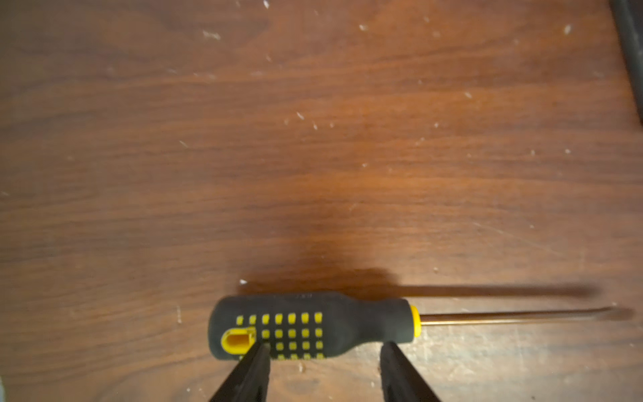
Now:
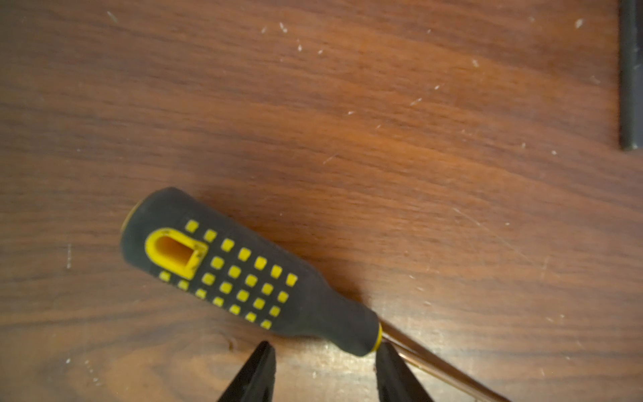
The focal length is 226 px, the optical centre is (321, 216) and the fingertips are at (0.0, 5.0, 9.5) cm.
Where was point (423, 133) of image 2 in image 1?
[431, 165]
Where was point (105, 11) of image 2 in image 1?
[179, 141]
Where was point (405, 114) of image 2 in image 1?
[412, 154]
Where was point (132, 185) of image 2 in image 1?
[212, 256]
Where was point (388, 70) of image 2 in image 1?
[390, 123]
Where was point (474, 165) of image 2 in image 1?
[486, 181]
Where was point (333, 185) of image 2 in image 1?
[360, 225]
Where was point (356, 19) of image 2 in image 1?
[356, 92]
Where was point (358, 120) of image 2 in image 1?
[372, 169]
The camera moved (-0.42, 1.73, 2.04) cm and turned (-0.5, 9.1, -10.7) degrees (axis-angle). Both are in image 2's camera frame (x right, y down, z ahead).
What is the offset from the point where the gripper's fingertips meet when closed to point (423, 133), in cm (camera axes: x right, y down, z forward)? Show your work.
Match in image 1: (431, 165)
Lens distortion: small
Without the rotation = (431, 165) rotated by (0.5, -9.1, 10.7) degrees = (397, 183)
Disparity in y = 183 - 133 = 50 px
Pixels from centre = 183 - 216 = -33 px
Depth = (focal length * move down - pixels from centre * move ahead) / disparity = (226 * 1.73 - (-33) * 2.04) / 50 = (390.98 - (-67.32)) / 50 = 458.3 / 50 = 9.2 cm
Right of the camera ≈ 4.1 cm
Down from the camera ≈ -3.2 cm
Offset = (right, down, depth) - fingertips = (4.1, -3.2, 9.2) - (0.0, 5.0, 9.5) = (4.1, -8.2, -0.3) cm
Would the fingertips close on that exact spot? no
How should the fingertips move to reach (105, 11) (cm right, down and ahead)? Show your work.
Match in image 1: (179, 141)
Lens distortion: small, but non-square pixels can throw off triangulation
Depth by eye ≈ 8.0 cm
Right of the camera ≈ -7.6 cm
Down from the camera ≈ -6.8 cm
Offset = (right, down, depth) - fingertips = (-7.6, -6.8, 8.0) - (0.0, 5.0, 9.5) = (-7.6, -11.8, -1.5) cm
Would the fingertips close on that exact spot? no
